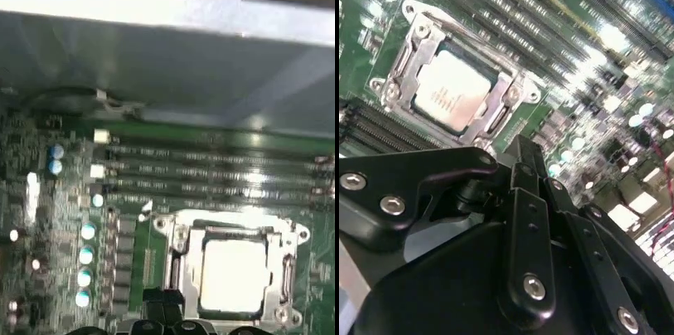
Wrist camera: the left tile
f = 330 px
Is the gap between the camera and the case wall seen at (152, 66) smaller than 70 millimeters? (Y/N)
N
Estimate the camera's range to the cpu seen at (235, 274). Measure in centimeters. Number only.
20.8
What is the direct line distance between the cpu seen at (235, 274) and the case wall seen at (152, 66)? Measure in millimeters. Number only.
142
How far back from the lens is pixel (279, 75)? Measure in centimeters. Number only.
12.1
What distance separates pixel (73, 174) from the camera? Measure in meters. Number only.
0.205
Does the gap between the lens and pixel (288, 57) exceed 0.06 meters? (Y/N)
Y
